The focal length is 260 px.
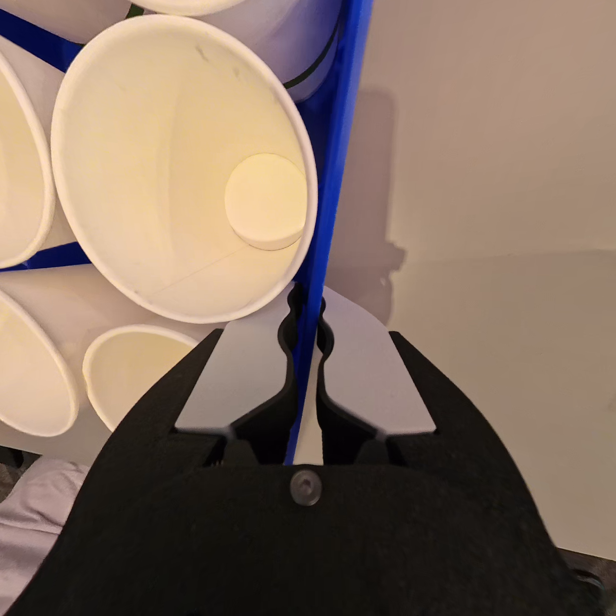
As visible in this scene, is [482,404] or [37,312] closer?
[37,312]

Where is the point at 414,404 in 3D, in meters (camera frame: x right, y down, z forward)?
(0.028, 0.026, 0.069)

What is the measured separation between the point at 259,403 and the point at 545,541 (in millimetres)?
62

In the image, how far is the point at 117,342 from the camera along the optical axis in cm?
11.6

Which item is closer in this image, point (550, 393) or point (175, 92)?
point (175, 92)

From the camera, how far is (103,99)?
0.084 m

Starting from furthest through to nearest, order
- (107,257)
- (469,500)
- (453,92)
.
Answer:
(453,92) → (107,257) → (469,500)

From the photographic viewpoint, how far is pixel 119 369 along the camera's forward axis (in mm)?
126

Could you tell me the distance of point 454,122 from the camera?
0.153 metres

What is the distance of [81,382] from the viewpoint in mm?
126

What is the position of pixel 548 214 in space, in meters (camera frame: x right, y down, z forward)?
(0.151, -0.059, 0.163)

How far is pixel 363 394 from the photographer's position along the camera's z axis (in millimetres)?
71

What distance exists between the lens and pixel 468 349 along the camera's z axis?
8.07 inches

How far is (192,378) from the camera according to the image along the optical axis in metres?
0.075

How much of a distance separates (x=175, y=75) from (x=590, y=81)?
20.8 cm

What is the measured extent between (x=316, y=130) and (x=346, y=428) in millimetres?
161

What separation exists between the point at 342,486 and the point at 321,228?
0.075 metres
